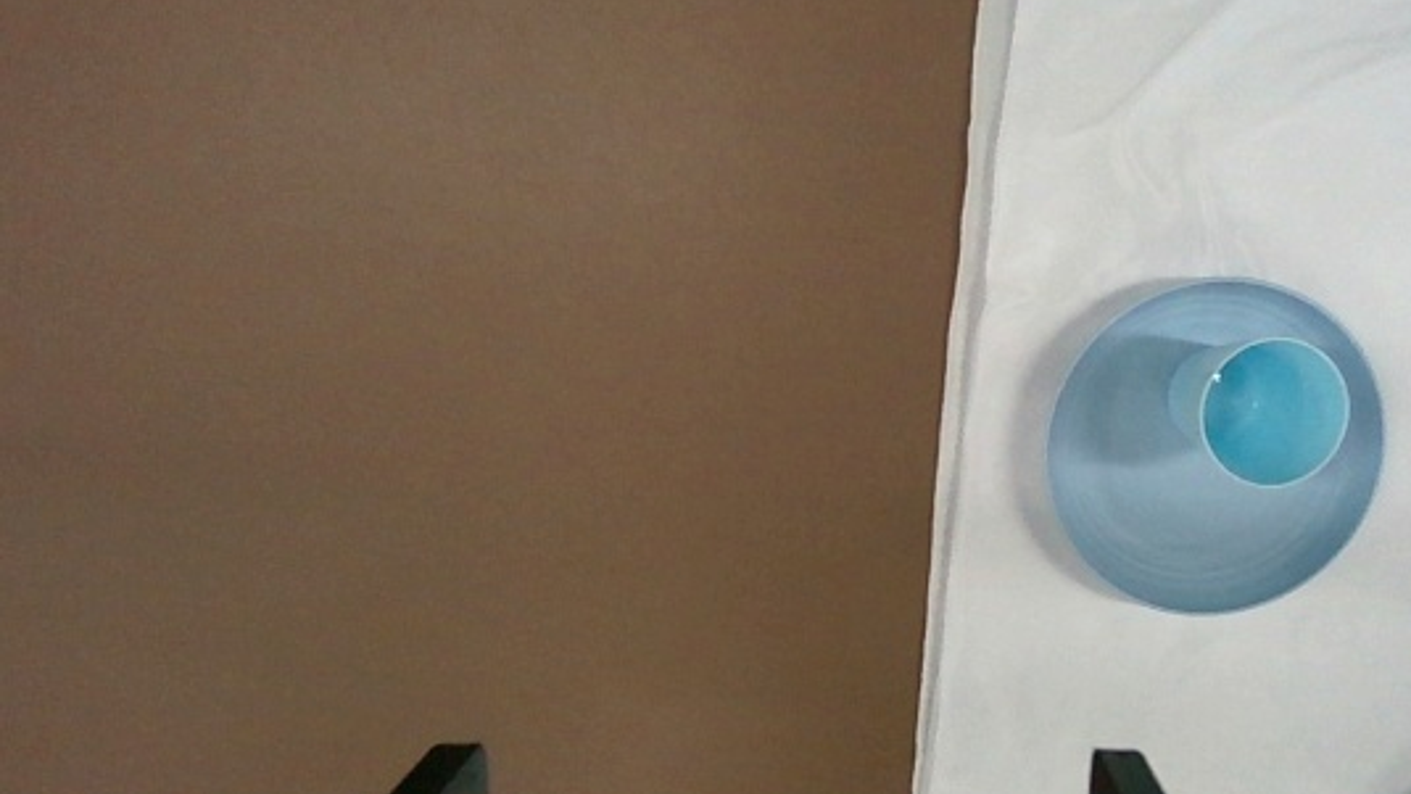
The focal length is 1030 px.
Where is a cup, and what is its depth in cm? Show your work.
Position in the image: (1275, 415)
Opposite edges: (1169, 412), (1349, 412)
Apparent span = 1349 - 1169 = 180 px
Actual span ≈ 9.0 cm
Distance from the camera = focal length * actual span / apparent span = 1030 * 9.0 / 180 = 51.5 cm
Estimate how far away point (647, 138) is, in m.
0.572
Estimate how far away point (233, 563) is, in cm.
61.5
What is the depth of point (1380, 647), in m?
0.630
